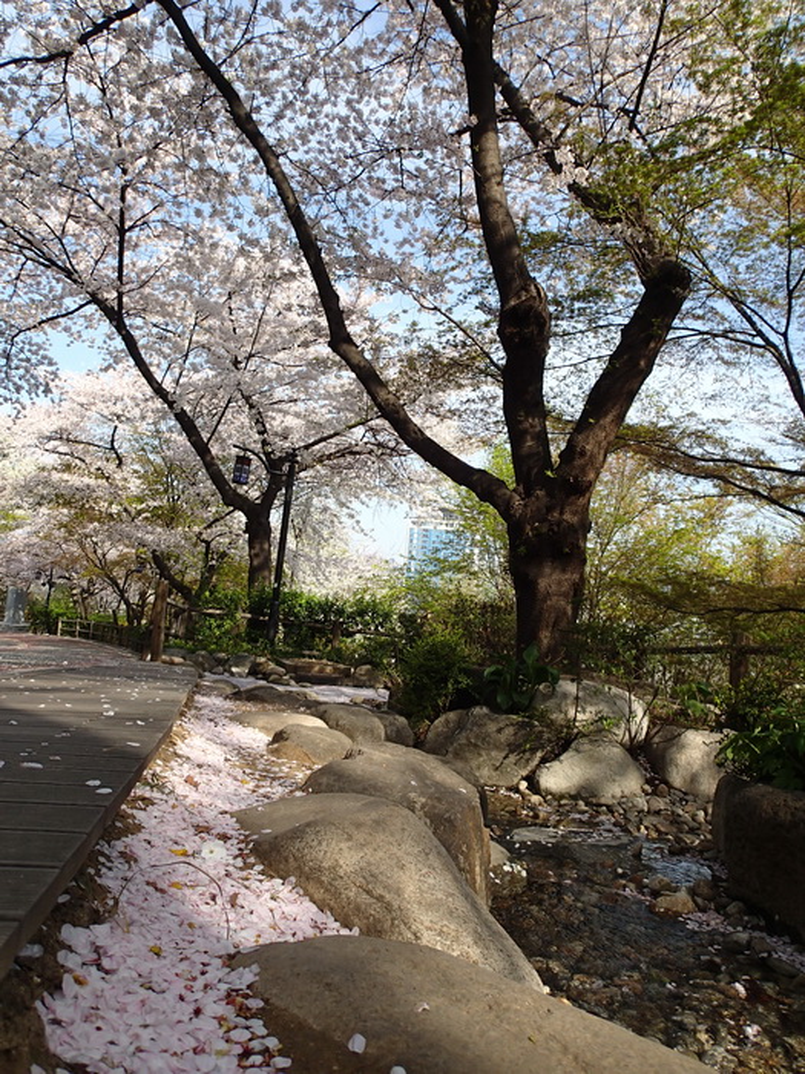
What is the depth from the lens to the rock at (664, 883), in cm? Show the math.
Edges: (646, 887), (679, 887)
Actual span parallel to the image plane ≈ 19.5 cm
Span in the image = 679 - 646 = 33 px
Focal length ≈ 720 px
Depth = focal length * actual span / span in the image = 720 * 19.5 / 33 = 425.5 cm
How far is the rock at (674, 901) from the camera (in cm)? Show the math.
Edges: (652, 909), (694, 901)
Actual span parallel to the image plane ≈ 24.2 cm
Span in the image = sqrt((694 - 652)^2 + (909 - 901)^2) = 43 px
Depth = focal length * actual span / span in the image = 720 * 24.2 / 43 = 405.2 cm
